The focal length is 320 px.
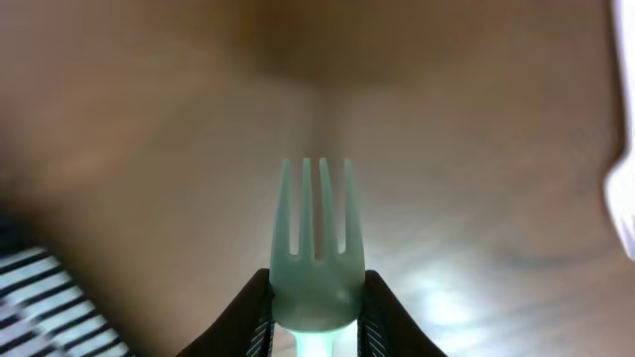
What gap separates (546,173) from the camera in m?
0.18

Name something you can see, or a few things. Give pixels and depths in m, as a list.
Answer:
- held fork [317, 288]: 0.082 m

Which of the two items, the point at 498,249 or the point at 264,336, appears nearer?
the point at 264,336

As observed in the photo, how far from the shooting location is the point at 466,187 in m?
0.18

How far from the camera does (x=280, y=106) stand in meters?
0.18

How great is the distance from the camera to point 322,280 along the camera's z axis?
83 millimetres

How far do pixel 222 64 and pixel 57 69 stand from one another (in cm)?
9.9

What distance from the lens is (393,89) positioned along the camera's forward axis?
17.3 centimetres

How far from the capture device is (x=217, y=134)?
18.7 centimetres

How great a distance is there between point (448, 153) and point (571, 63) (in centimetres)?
7.4

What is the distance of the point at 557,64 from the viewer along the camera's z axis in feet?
0.54

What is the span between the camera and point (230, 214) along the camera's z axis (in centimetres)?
19.8

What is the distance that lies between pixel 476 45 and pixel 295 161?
113 mm

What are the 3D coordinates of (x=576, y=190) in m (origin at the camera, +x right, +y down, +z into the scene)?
(0.146, 0.008, 0.178)

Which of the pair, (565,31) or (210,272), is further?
(210,272)

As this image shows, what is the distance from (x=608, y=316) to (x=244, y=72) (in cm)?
26.1

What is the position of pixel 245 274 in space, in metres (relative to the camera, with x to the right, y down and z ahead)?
(-0.045, 0.063, 0.208)

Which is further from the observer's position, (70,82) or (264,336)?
(70,82)
